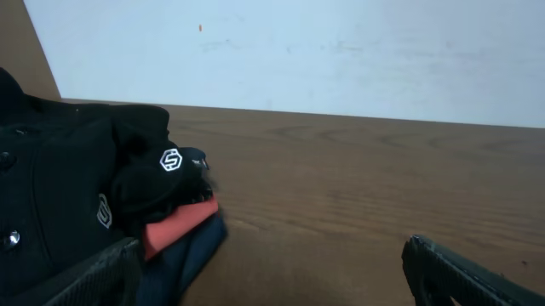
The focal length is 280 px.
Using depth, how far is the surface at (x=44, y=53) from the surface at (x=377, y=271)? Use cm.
75.3 centimeters
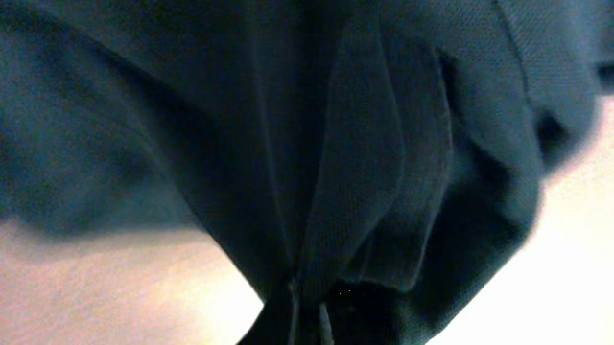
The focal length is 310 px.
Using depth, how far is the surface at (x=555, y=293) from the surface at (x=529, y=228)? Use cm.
4.2 centimeters
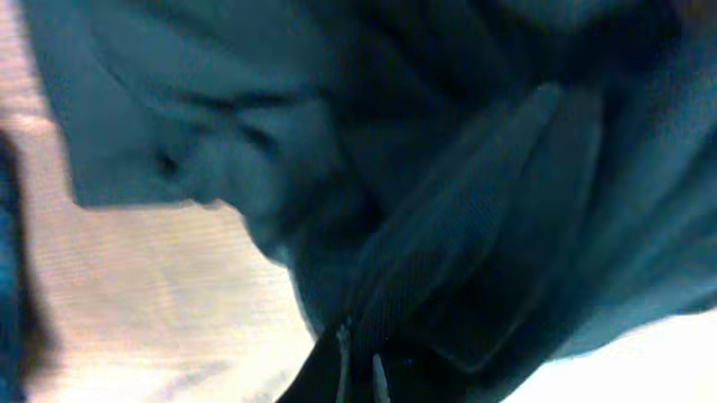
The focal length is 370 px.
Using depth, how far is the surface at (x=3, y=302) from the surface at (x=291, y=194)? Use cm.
20.6 centimeters
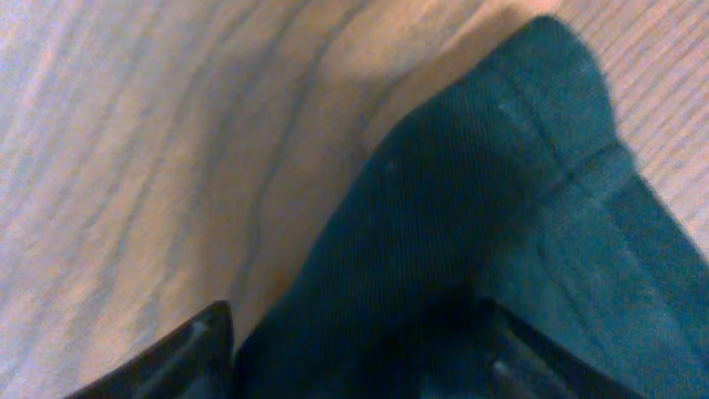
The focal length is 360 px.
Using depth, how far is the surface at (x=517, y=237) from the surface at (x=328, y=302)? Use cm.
5.8 centimeters
